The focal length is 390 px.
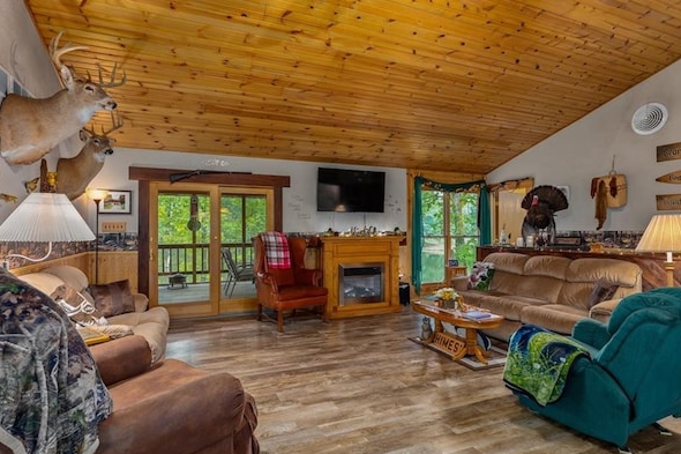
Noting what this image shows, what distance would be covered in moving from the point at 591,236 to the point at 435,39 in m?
3.83

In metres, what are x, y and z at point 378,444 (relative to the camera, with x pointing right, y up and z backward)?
(0.22, -1.26, -2.25)

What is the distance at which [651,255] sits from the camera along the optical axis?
3678 millimetres

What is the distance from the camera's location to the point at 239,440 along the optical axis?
165cm

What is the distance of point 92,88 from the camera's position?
110 inches

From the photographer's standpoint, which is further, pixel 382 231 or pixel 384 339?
pixel 382 231

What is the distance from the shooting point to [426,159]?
6.48 metres

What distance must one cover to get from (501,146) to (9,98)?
20.0 ft

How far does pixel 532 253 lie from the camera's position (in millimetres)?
4876

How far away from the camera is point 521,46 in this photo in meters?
4.01

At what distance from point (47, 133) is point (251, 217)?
312 cm

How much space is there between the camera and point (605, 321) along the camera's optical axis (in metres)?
3.14

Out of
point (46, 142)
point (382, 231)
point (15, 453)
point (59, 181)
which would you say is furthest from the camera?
point (382, 231)

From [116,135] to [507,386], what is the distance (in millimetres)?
4971

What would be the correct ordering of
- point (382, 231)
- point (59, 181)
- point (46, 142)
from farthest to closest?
point (382, 231), point (59, 181), point (46, 142)

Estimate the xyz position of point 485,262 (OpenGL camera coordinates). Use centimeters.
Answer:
(189, -47, -501)

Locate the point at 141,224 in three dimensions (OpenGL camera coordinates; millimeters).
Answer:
(-2631, 30, -5126)

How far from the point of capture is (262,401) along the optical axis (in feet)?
9.21

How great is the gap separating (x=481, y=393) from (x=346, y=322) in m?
2.51

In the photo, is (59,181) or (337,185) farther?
(337,185)

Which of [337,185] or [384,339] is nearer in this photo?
[384,339]

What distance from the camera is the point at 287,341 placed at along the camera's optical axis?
171 inches

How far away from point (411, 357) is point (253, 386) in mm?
1546
